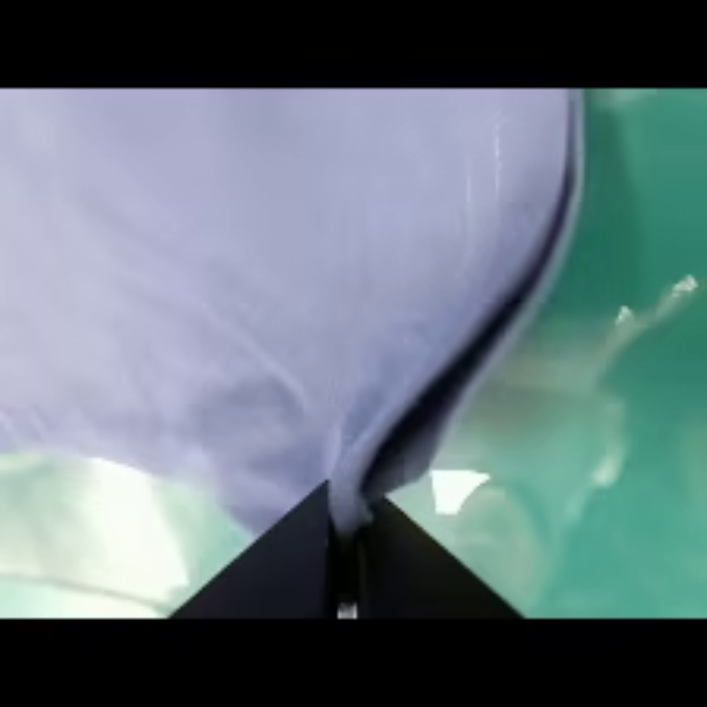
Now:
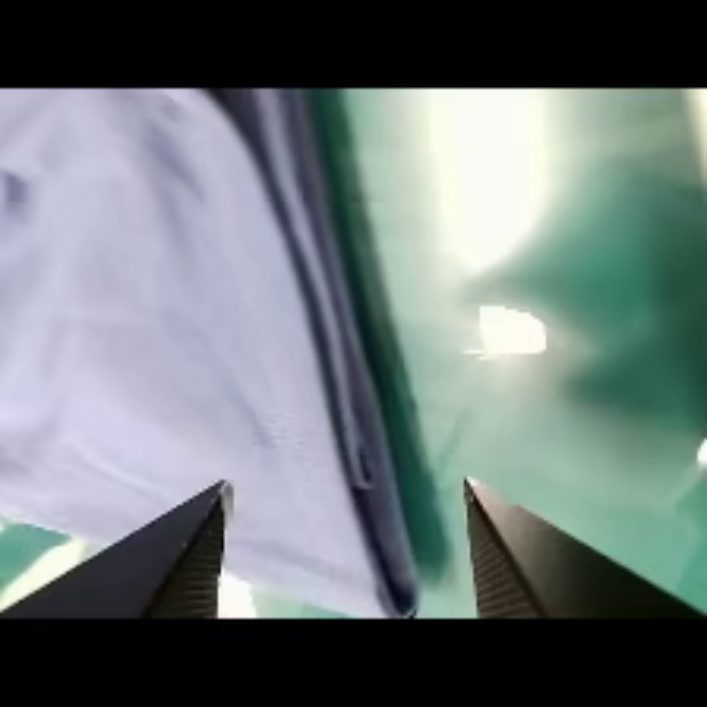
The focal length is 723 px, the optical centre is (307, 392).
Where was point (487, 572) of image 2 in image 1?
on the gripper
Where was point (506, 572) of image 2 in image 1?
on the gripper
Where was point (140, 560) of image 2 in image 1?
on the gripper
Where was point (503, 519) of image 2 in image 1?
on the gripper
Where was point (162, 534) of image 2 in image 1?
on the gripper
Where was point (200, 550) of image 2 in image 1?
on the gripper
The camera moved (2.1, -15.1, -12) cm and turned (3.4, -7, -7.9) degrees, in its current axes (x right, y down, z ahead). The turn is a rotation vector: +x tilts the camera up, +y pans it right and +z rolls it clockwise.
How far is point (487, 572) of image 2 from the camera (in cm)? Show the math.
Same point in image 1: it moves with the camera, so can't triangulate
Estimated depth: about 14.7 cm
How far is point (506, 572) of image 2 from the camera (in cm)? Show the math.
Same point in image 1: it moves with the camera, so can't triangulate
Estimated depth: about 13.5 cm
